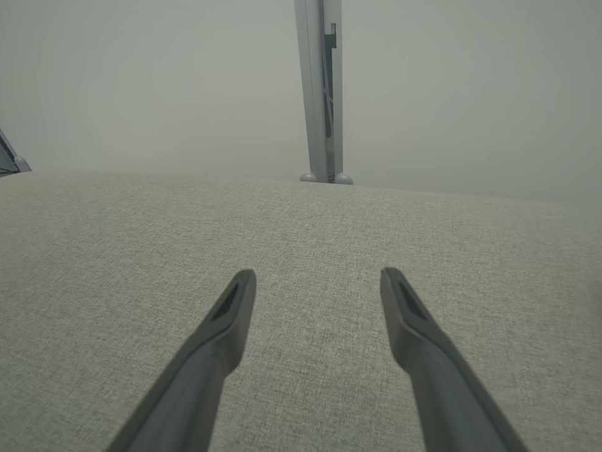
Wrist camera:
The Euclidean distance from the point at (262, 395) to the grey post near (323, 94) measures 22 inches.
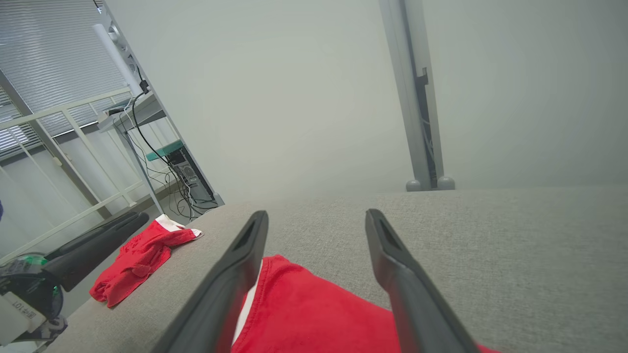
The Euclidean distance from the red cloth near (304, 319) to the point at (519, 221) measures 9 inches.
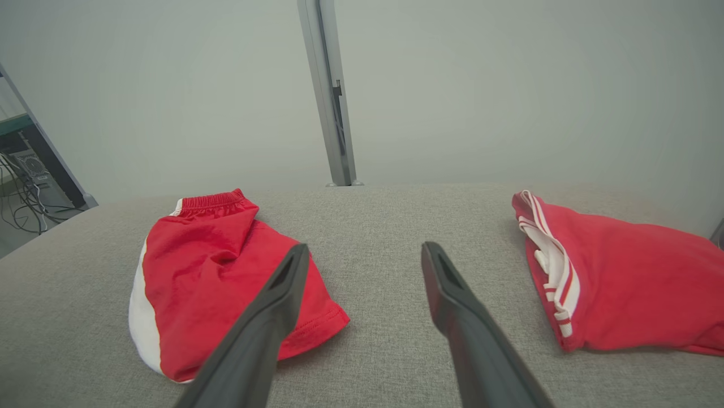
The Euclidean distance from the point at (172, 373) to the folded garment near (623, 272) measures 14 inches.
